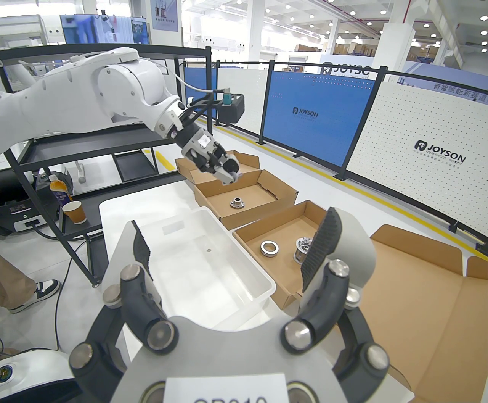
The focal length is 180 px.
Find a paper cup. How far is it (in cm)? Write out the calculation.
Location: (73, 209)
Opposite edges: (70, 201), (77, 224)
Apparent size = √((77 - 70)² + (224 - 201)²) = 24 px
Real size ≈ 10.7 cm
Distance from the camera = focal length · real size / apparent size = 180 · 10.7 / 24 = 80.2 cm
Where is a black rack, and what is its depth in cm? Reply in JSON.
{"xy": [46, 151], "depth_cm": 65.7}
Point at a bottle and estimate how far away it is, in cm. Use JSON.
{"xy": [58, 186], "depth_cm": 78.2}
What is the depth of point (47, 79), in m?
0.27
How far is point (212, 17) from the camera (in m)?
3.49
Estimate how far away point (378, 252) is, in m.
0.42
